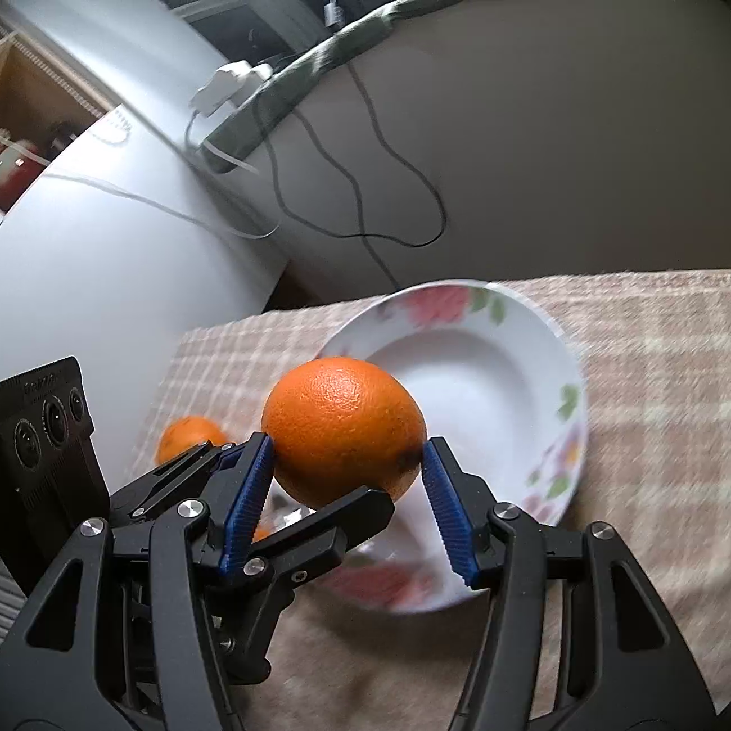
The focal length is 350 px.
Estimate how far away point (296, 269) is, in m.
0.74
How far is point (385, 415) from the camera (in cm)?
12.1
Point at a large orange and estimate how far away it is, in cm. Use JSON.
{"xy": [343, 425], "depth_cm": 11.8}
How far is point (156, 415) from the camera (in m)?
0.45
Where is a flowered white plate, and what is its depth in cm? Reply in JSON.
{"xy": [493, 377], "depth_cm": 16.9}
